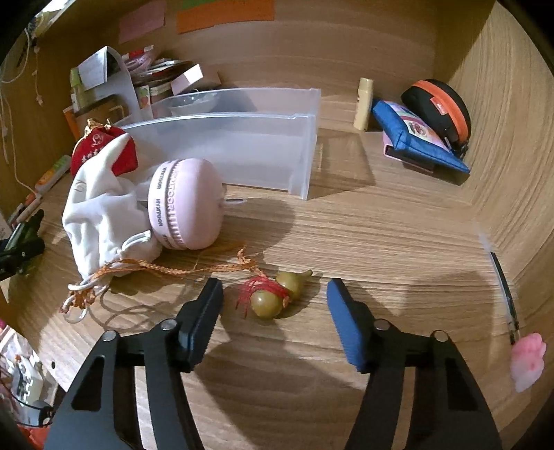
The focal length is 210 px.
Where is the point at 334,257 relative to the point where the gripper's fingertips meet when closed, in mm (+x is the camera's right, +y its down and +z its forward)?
(41, -18, 15)

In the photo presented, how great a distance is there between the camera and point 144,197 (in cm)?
11.9

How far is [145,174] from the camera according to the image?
7.03 inches

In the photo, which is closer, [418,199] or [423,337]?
[423,337]

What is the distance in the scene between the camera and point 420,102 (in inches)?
8.51

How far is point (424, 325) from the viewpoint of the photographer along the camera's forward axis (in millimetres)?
102

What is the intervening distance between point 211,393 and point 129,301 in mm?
81

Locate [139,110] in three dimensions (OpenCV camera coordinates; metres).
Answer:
(-0.198, -0.177, 0.234)

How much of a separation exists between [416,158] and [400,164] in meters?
0.04

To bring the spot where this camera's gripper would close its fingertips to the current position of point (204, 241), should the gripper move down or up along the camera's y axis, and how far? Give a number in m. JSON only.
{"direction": "up", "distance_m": 0.029}

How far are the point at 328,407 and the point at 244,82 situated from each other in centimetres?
47.7

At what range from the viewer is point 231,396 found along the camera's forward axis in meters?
0.08

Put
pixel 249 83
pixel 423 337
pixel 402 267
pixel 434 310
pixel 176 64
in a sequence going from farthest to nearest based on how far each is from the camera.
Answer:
pixel 249 83
pixel 176 64
pixel 402 267
pixel 434 310
pixel 423 337

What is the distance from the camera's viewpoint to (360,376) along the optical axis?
0.09 metres

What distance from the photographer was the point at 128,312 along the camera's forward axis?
0.359 ft

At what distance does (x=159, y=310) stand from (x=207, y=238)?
0.186ft

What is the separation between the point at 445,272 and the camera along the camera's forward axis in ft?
0.42

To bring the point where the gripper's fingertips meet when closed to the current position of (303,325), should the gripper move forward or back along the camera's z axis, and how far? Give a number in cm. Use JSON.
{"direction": "back", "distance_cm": 1.9}

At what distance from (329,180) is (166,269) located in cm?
17.5

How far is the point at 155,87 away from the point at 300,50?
0.27 m

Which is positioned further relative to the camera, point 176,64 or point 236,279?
point 176,64

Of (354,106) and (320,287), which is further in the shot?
(354,106)

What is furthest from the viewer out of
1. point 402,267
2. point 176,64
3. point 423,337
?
point 176,64

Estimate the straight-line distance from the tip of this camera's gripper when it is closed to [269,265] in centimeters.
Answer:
1.8

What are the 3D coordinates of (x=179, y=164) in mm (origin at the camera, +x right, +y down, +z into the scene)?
(-58, -40, 118)

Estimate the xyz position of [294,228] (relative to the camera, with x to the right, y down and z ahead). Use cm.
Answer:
(1.6, -0.1, 16.4)

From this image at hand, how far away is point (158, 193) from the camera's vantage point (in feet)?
0.36
